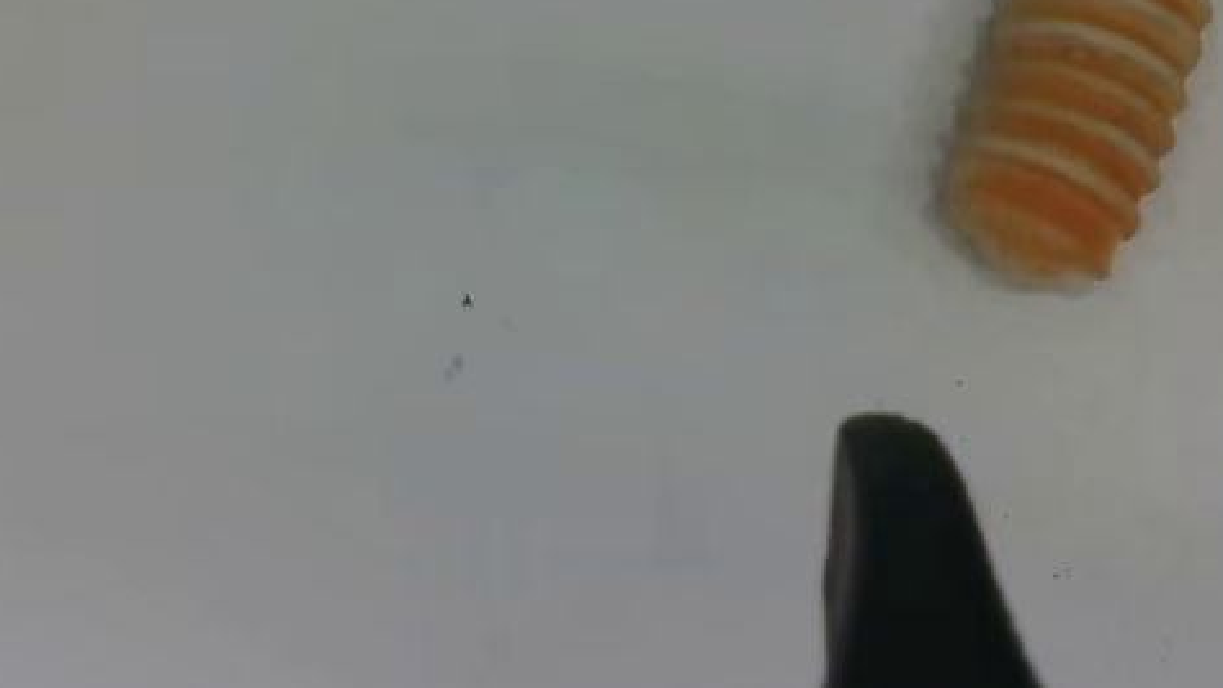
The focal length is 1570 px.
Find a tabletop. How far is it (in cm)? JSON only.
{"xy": [457, 45], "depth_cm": 53.8}
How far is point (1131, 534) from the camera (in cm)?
46.3
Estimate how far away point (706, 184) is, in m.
0.514
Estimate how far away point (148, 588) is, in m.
0.461
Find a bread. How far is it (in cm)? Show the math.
Pixel: (1080, 76)
Edges: (978, 44), (1179, 110)
Apparent span = √((1179 − 978)² + (110 − 44)²) = 212 px
True span ≈ 6.3 cm
Depth = focal length × true span ÷ apparent span = 1570 × 6.3 ÷ 212 = 46.7 cm
